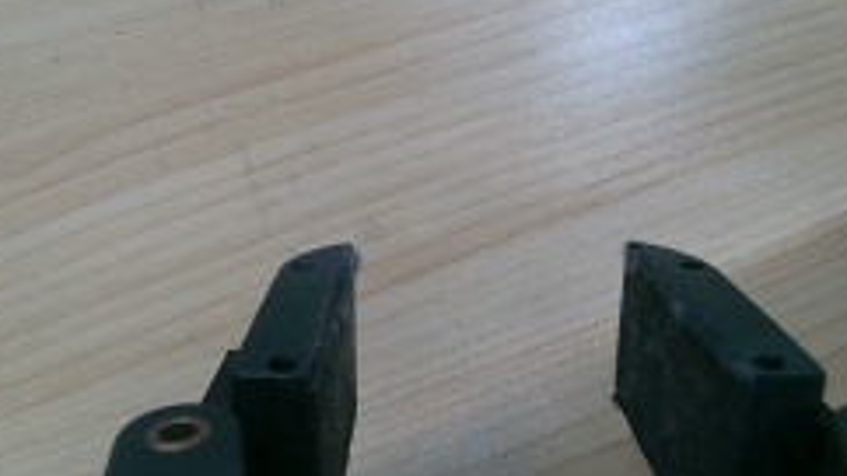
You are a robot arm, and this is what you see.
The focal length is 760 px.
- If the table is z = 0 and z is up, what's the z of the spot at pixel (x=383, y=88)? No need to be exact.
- about 0 in
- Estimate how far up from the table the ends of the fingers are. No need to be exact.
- about 1 in
